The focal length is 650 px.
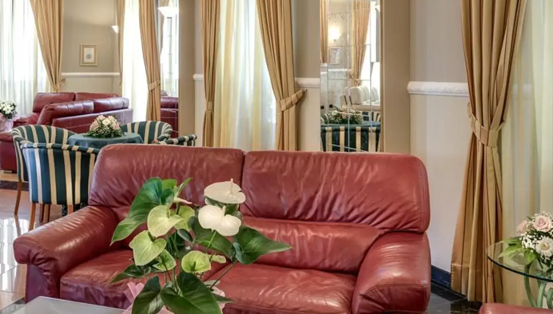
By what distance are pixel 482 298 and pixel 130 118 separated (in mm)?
7473

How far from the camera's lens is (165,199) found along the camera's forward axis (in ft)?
5.68

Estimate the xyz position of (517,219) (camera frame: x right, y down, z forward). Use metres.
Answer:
(1.32, 0.34, 3.76)

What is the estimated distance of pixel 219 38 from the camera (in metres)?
7.10

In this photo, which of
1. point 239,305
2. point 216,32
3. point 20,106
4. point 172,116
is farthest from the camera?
point 20,106

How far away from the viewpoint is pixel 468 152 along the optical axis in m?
3.93

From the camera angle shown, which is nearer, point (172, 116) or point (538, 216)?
point (538, 216)

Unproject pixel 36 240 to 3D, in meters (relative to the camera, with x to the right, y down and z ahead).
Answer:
(-1.13, 0.39, 2.95)

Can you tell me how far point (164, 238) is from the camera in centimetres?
184

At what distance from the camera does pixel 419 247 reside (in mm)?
2920

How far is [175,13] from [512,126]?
5762 mm

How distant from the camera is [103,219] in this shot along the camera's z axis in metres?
3.43

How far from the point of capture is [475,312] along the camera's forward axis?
3.80m

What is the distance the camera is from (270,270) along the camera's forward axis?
120 inches

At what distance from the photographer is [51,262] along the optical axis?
2910 mm

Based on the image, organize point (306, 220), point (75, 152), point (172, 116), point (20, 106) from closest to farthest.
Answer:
point (306, 220), point (75, 152), point (172, 116), point (20, 106)

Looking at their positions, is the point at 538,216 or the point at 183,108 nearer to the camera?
the point at 538,216

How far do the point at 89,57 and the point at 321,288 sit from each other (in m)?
10.7

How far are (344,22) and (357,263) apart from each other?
2.40 metres

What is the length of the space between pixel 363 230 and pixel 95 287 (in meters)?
1.30

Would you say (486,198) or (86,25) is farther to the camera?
(86,25)

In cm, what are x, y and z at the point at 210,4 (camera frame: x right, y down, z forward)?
(-75, -172, 717)

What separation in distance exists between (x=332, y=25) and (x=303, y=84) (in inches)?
31.4
